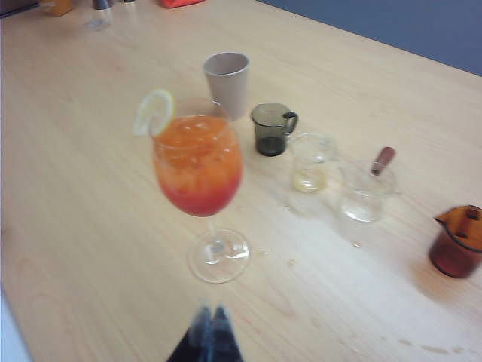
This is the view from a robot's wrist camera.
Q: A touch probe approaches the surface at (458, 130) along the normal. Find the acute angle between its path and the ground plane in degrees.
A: 90°
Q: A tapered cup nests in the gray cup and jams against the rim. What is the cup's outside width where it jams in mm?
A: 67 mm
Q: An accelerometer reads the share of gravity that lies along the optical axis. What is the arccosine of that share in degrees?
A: 43°
